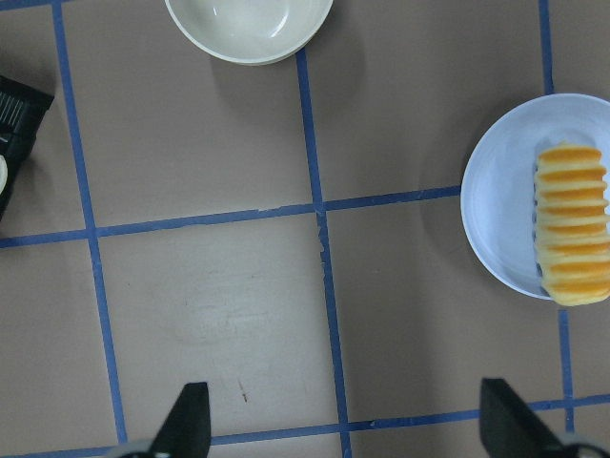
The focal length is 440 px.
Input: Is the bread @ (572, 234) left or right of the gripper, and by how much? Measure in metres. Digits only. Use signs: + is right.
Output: +0.227
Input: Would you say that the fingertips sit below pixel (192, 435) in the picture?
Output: no
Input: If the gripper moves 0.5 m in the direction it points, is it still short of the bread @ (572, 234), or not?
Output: no
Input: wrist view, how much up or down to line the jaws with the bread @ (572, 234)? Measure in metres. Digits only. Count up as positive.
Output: +0.027
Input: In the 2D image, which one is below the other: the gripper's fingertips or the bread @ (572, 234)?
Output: the gripper's fingertips
